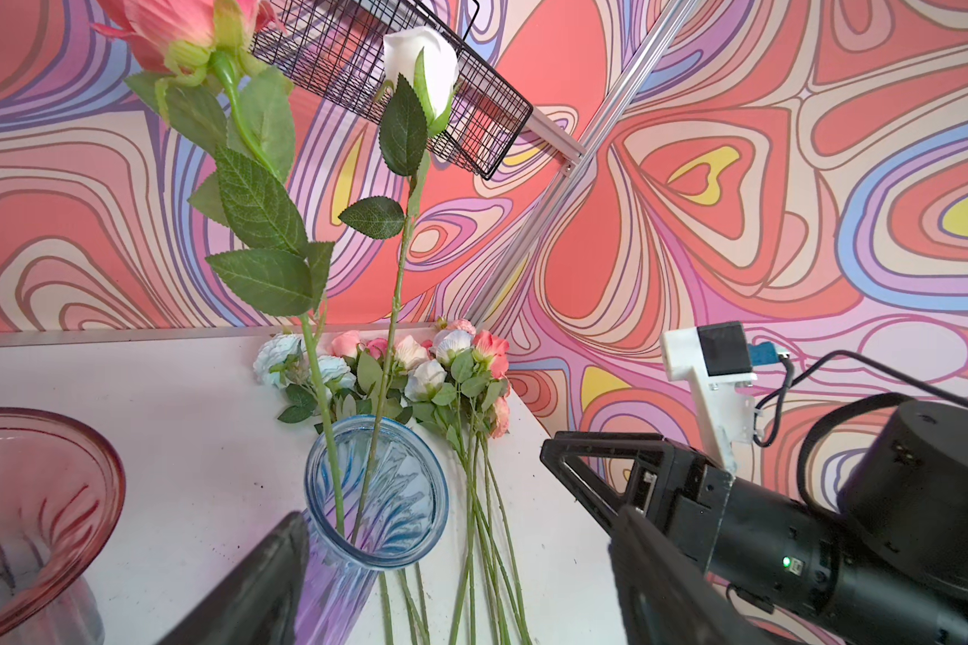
If the gripper were to line up with the green stem located at (220, 64), would it shift left or right? Answer in JSON. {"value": "left"}
Which side of the fingers is the vase located at (406, 504) on, and how far over? (in m) Roughly is fine. Answer in JSON. Use signs: + is right. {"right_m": -0.04}
How far does the hand need to go straight ahead to be even with the green stem located at (220, 64)? (in m) Roughly is fine. Answer in JSON. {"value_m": 0.13}
How far above or below the gripper's pointing line is the green stem located at (220, 64) in the wrist camera image? (in m) Roughly is fine. Answer in JSON. Use signs: + is up. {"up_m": 0.11}
